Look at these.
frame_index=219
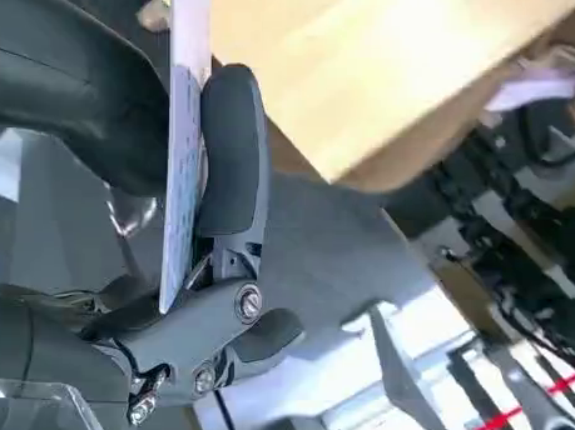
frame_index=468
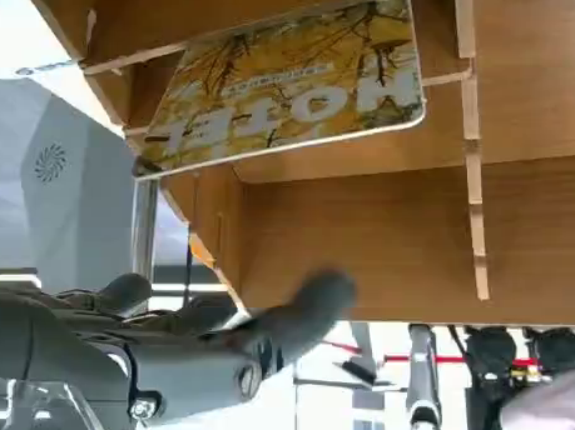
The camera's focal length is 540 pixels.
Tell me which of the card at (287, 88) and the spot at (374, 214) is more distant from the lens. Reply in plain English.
That would be the spot at (374, 214).
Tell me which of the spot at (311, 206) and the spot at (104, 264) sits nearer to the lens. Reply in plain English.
That's the spot at (311, 206).
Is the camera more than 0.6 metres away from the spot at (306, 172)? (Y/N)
N.
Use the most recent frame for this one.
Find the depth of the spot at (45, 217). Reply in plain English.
Looks like 1.12 metres.
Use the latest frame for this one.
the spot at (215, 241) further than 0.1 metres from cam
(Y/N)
Y.
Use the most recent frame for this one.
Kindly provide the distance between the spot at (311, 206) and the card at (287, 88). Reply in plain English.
Around 0.14 metres.
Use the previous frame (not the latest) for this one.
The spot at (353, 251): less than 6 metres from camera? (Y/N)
Y.
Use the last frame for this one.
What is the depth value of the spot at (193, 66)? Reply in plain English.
I'd estimate 0.12 metres.
